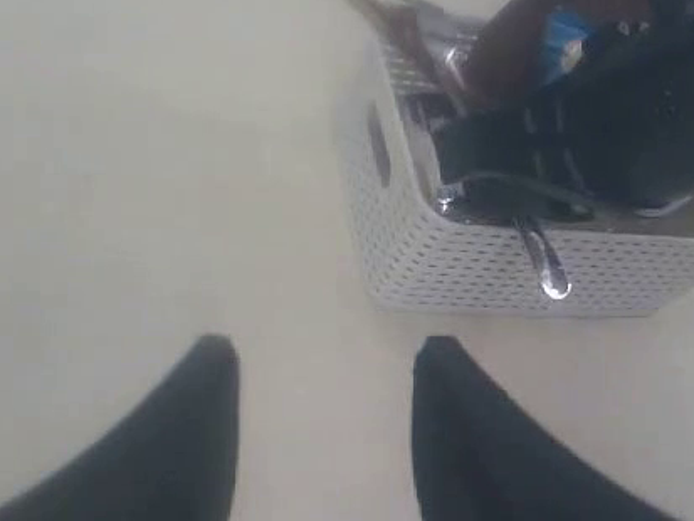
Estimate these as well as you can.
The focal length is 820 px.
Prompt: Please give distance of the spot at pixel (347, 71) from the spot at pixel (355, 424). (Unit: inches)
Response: 10.3

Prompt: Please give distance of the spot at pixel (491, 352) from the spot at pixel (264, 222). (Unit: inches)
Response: 5.7

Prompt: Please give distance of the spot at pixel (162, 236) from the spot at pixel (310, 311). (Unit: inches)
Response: 3.4

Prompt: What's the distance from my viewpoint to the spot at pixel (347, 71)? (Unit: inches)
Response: 22.2

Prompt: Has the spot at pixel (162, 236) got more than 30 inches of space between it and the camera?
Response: nope

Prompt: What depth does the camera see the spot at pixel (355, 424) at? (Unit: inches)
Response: 16.1

